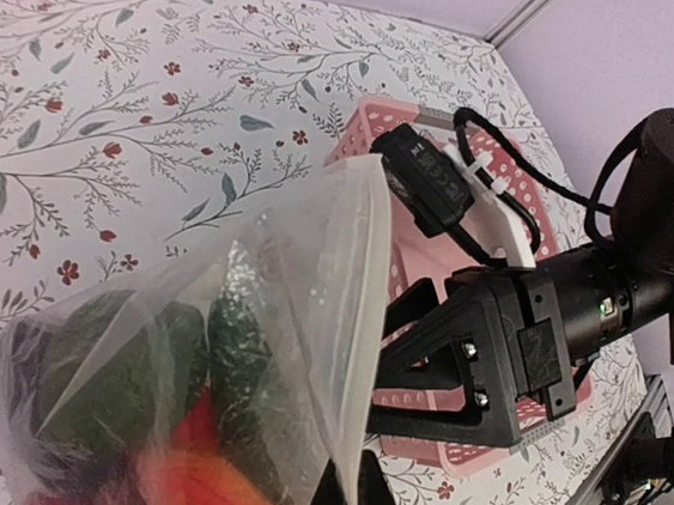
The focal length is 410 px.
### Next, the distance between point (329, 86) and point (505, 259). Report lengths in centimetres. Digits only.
32.2

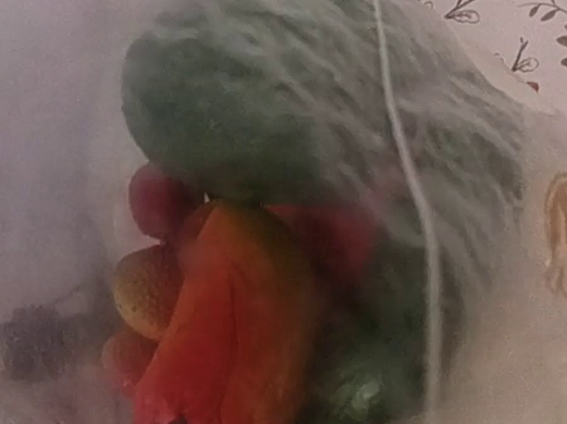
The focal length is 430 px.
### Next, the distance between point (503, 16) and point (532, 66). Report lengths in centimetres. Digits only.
2.2

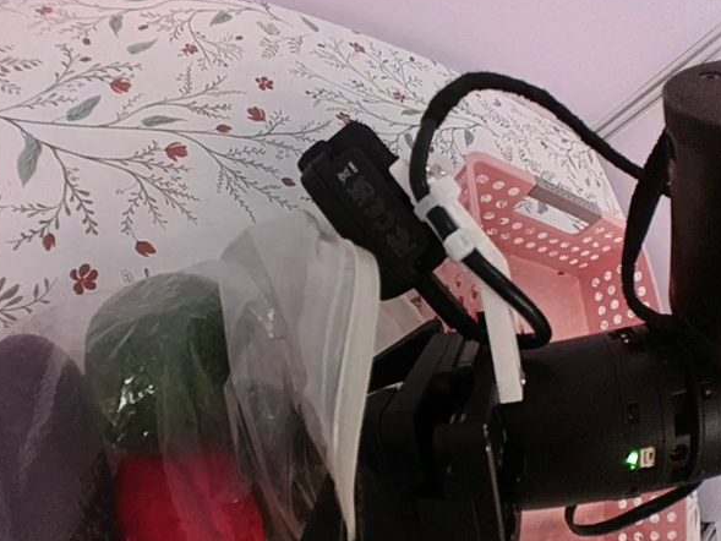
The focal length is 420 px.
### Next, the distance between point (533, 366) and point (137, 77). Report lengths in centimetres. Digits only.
30.7

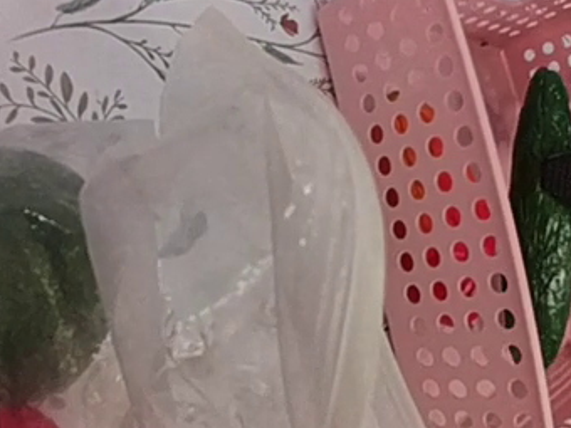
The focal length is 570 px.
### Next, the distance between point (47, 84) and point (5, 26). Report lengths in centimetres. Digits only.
2.8

